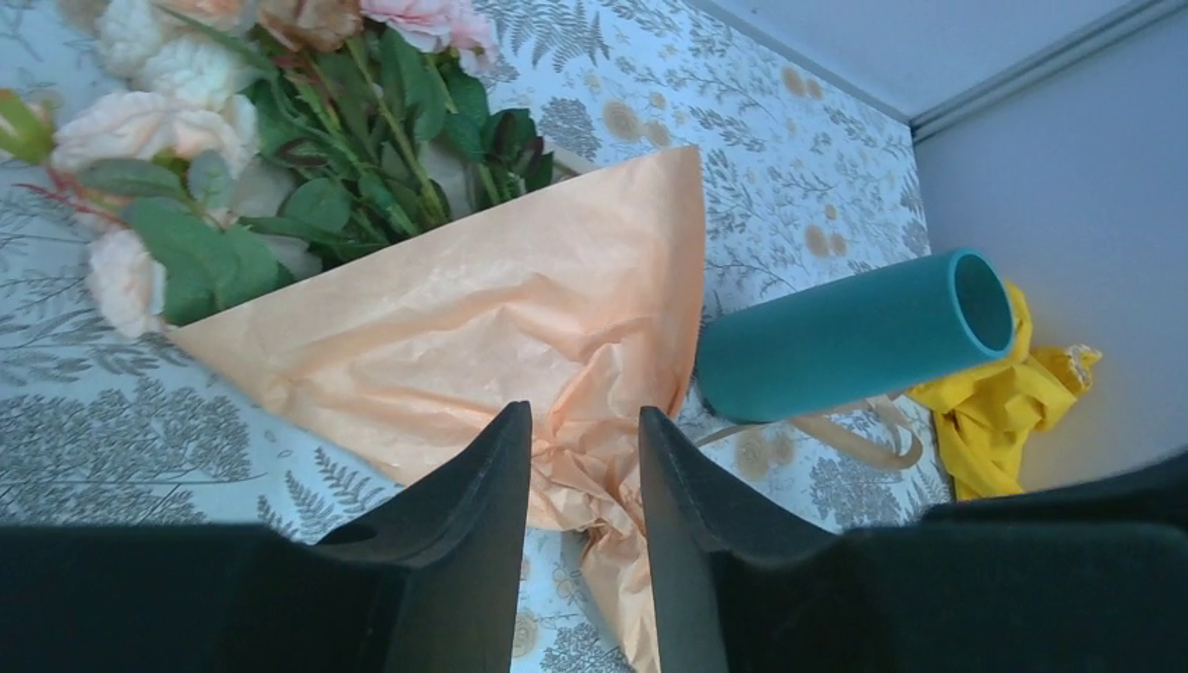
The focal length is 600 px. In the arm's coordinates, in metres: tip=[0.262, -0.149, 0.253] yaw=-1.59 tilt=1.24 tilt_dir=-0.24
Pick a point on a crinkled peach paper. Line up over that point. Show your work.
Crinkled peach paper: at (534, 304)
Spot straight below the gripper: (361, 482)
Offset right in the picture ≈ 0.071 m
Offset up in the picture ≈ 0.101 m
Picture right, in the arm's axes = (cos(yaw), sin(yaw)) = (cos(-1.59), sin(-1.59)) = (-0.019, -1.000)
Picture up, in the arm's axes = (-sin(yaw), cos(yaw)) = (1.000, -0.019)
Move = offset right × picture right + offset up × picture up = 0.071 × (-0.019, -1.000) + 0.101 × (1.000, -0.019) = (0.100, -0.073) m
Target = tip + move = (0.262, -0.149) + (0.100, -0.073) = (0.362, -0.222) m
Length of the move = √(0.100² + (-0.073)²) = 0.124 m
Lined up to begin with (within 0.02 m)? 0.124 ≥ 0.02, so no
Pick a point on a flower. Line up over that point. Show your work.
Flower: at (125, 279)
Spot straight below the gripper: (361, 482)
Offset right in the picture ≈ -0.124 m
Offset up in the picture ≈ 0.081 m
Picture right, in the arm's axes = (cos(yaw), sin(yaw)) = (cos(-1.59), sin(-1.59)) = (-0.019, -1.000)
Picture up, in the arm's axes = (-sin(yaw), cos(yaw)) = (1.000, -0.019)
Move = offset right × picture right + offset up × picture up = -0.124 × (-0.019, -1.000) + 0.081 × (1.000, -0.019) = (0.083, 0.122) m
Target = tip + move = (0.262, -0.149) + (0.083, 0.122) = (0.345, -0.027) m
Length of the move = √(0.083² + 0.122²) = 0.148 m
Lined up to begin with (within 0.02 m)? 0.148 ≥ 0.02, so no
